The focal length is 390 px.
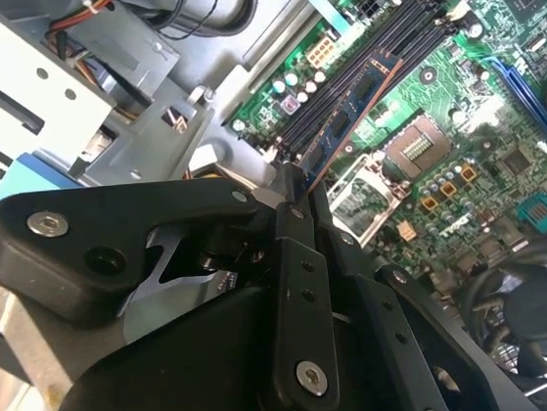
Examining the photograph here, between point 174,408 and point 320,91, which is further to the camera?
point 320,91

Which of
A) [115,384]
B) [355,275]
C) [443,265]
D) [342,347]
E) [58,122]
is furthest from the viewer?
[443,265]

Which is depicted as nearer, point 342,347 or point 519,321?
point 342,347

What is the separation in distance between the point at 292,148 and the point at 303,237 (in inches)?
7.36

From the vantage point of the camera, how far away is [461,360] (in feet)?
0.294

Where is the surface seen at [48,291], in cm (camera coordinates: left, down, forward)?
(3.7, 1.4, 6.5)

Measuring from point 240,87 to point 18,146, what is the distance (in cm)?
16.7

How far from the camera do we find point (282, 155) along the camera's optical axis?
0.284 m

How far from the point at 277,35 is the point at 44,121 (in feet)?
0.579

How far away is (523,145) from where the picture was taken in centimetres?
29.0

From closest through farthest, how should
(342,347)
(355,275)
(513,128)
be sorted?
(342,347), (355,275), (513,128)

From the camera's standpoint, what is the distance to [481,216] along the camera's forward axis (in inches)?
12.75

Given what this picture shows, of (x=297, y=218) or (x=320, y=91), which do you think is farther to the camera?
(x=320, y=91)

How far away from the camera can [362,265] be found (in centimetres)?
11.2

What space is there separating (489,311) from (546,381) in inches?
2.37

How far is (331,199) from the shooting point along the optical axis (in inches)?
11.81

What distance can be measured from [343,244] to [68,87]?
0.105 m

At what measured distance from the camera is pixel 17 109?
0.458ft

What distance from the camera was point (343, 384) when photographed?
0.234 ft

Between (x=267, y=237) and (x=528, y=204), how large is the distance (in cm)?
29.3

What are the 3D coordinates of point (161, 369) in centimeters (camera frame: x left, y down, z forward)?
(1.7, 2.6, 6.1)

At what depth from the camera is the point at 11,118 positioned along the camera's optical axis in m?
0.138

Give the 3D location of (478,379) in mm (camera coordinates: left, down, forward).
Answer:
(-46, 39, 84)
